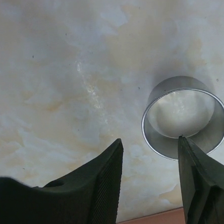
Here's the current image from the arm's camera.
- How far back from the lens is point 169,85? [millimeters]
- ~179 millimeters
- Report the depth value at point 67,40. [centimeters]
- ~19.2 centimeters
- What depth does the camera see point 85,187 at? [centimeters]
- ~7.1 centimeters
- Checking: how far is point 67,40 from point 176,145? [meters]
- ~0.136 meters
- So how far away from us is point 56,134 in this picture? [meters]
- ~0.235 meters
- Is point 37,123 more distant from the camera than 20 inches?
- no
